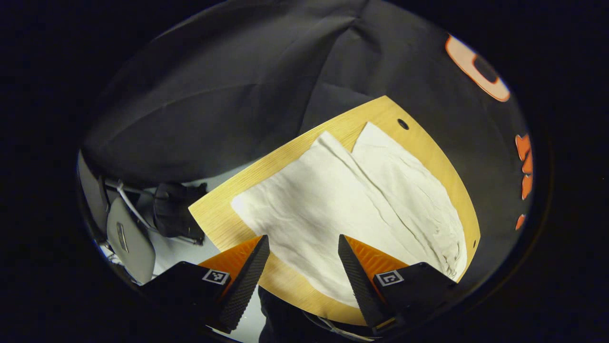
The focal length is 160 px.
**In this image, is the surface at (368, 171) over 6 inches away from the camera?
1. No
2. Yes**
2.

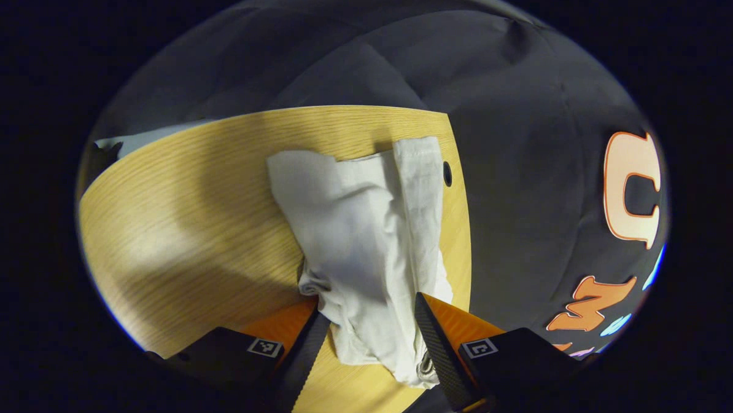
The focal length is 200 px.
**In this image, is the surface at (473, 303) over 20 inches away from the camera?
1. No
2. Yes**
2.

